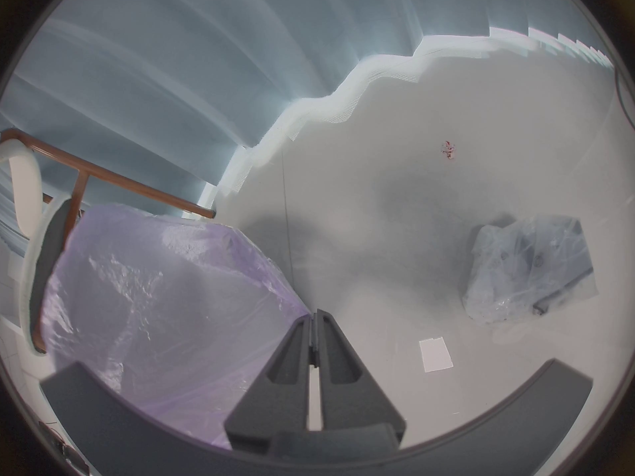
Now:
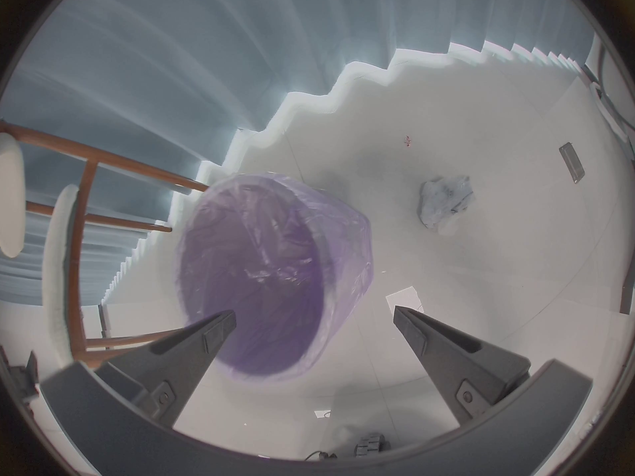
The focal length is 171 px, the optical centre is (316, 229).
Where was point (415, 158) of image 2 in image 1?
[462, 179]
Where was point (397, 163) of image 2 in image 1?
[429, 188]
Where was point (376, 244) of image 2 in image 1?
[369, 337]
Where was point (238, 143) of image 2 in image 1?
[239, 161]
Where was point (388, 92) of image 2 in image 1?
[416, 86]
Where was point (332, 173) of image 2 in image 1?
[322, 204]
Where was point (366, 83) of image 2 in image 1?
[388, 80]
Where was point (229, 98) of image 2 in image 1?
[208, 109]
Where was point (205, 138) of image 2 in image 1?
[198, 156]
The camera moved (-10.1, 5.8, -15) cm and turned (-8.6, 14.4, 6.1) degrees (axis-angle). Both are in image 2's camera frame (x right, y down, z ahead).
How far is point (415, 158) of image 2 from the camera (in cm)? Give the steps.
Match in image 1: (462, 179)
Lens distortion: too large to triangulate
Depth ≈ 34.4 cm
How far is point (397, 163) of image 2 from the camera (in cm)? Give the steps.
Match in image 1: (429, 188)
Lens distortion: too large to triangulate
Depth ≈ 35.6 cm
